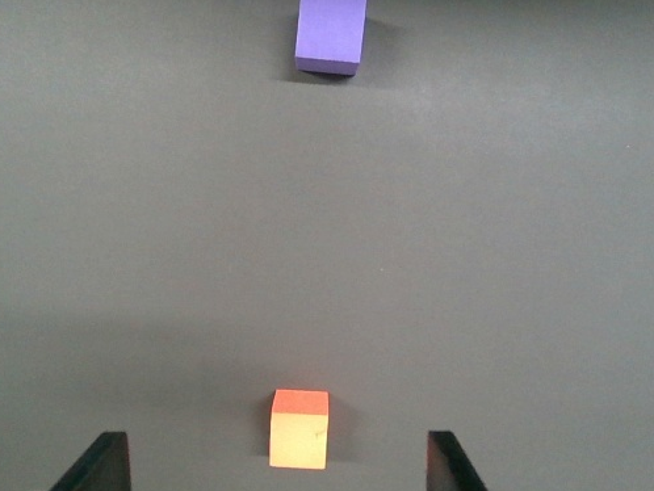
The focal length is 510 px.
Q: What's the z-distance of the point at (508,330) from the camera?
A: It's 57.5 cm away.
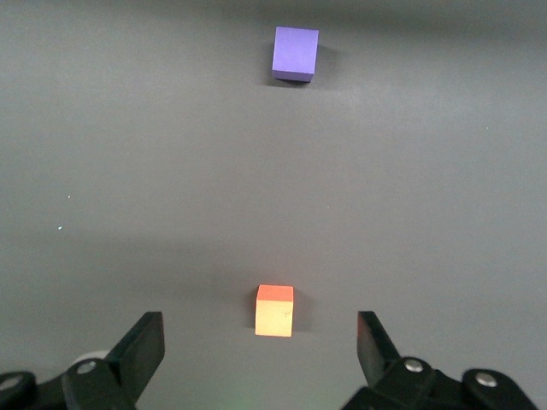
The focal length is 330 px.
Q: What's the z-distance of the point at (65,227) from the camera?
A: It's 58.9 cm away.
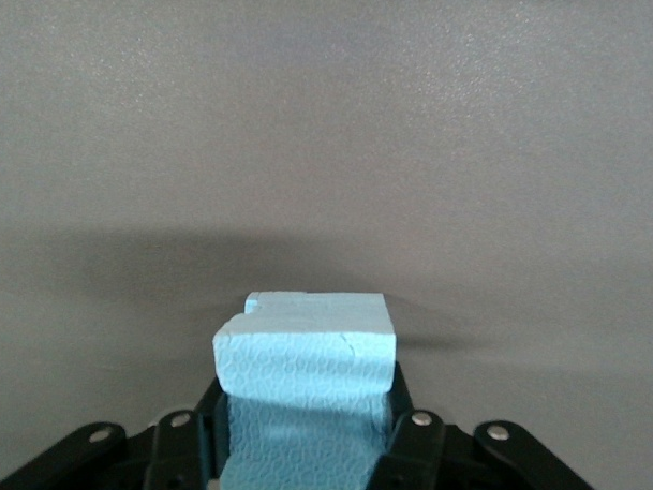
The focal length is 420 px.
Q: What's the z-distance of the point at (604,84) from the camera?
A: It's 16.8 cm away.
